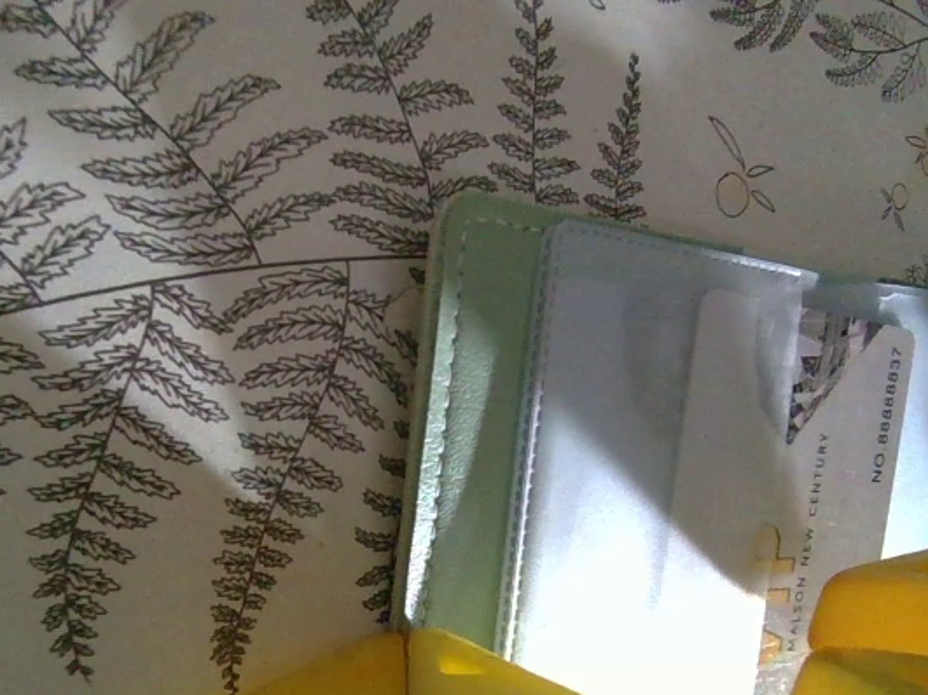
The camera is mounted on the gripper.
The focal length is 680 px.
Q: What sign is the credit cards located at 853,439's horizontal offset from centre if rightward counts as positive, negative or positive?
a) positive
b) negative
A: a) positive
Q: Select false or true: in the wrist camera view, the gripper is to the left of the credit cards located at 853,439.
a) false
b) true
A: b) true
